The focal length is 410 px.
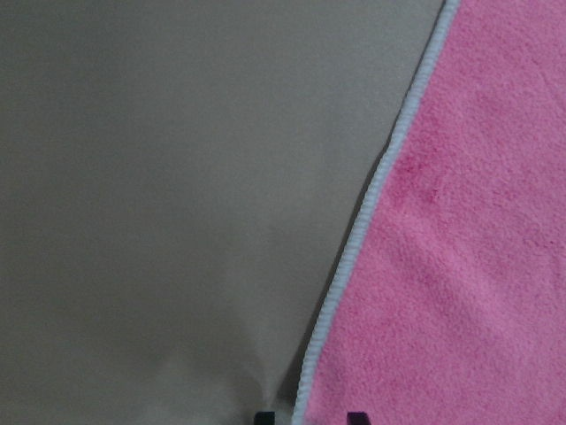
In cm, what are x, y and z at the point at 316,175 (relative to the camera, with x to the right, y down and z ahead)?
(1.4, -1.6, 16.8)

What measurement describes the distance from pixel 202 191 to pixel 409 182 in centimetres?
8.9

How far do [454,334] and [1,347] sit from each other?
0.585ft

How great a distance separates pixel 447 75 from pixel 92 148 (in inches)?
5.98

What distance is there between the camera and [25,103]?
0.459 ft

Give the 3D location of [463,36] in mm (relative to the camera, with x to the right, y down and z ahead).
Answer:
(83, -81, 187)

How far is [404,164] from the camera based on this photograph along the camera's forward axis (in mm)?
179

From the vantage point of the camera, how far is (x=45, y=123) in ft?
0.47

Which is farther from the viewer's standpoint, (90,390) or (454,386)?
(454,386)

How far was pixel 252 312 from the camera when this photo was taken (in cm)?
16.1

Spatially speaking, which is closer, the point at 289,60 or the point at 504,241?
the point at 289,60

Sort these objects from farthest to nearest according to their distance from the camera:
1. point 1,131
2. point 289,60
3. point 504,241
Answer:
point 504,241
point 289,60
point 1,131

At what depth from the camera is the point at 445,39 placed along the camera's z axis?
18.4 cm

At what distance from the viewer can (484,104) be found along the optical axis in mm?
190

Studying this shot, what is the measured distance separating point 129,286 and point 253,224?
0.05m

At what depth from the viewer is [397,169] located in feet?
0.58

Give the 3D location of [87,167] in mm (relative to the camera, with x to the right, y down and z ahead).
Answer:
(-69, -16, 145)

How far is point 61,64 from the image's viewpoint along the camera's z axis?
143 mm

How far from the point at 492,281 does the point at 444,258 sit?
0.03 meters

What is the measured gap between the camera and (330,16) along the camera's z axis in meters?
0.17

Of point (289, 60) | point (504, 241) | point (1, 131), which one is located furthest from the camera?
point (504, 241)

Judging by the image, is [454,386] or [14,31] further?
[454,386]

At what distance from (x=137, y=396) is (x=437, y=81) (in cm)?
17.9
